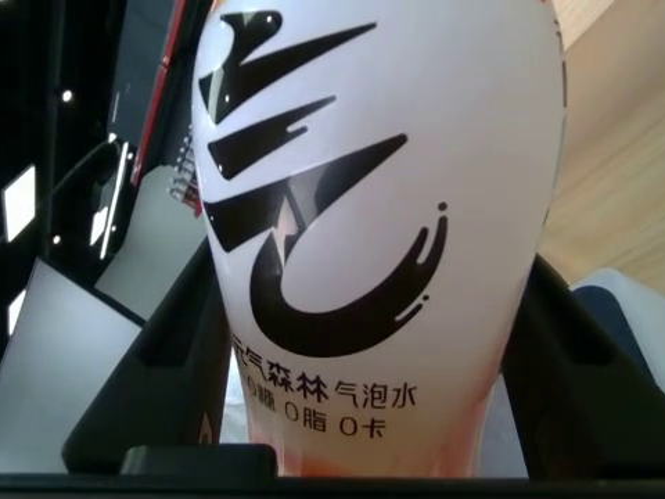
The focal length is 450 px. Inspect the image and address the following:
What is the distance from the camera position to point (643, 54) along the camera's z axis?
0.28 meters

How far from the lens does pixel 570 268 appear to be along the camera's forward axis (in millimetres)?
260

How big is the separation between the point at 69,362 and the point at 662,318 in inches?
29.65

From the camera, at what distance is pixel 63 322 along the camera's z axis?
63.8cm

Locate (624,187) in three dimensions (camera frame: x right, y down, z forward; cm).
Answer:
(15.6, -3.3, 24.5)

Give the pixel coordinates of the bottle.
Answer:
(370, 237)

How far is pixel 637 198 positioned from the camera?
9.20 inches

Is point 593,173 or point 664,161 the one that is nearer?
point 664,161

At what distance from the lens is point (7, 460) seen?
2.559ft

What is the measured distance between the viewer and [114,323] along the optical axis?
2.074 feet

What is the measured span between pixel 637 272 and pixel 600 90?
5.79 inches

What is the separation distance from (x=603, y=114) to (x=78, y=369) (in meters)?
0.74

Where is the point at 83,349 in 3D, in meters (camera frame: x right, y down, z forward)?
(-0.366, 0.148, 0.670)

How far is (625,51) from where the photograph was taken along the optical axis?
29.5 cm

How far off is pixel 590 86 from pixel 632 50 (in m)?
0.03

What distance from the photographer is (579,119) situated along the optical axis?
309 millimetres
